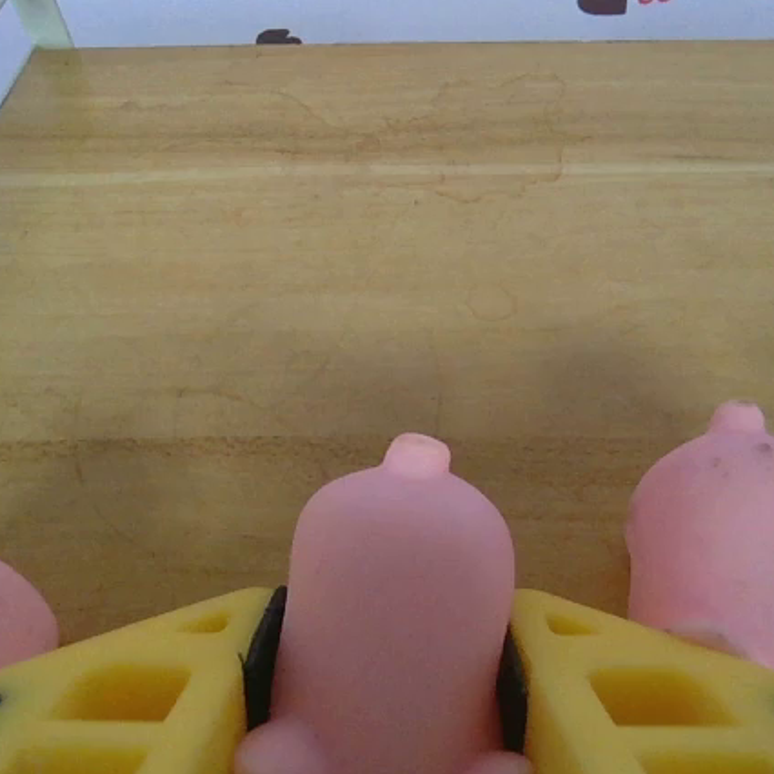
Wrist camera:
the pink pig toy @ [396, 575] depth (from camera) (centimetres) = 7
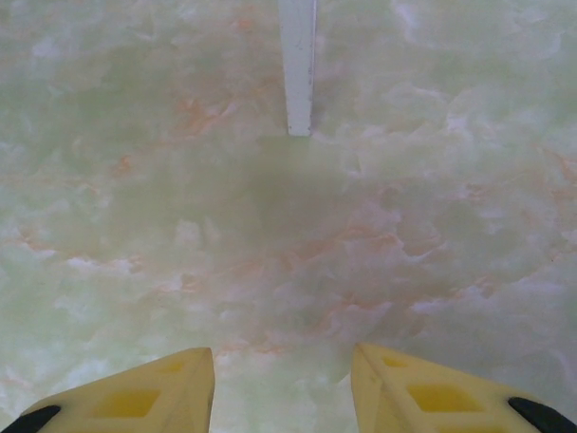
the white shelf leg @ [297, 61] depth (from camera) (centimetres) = 15
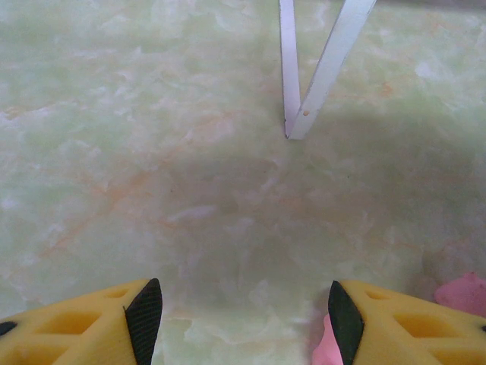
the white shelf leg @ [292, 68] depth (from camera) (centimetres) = 23
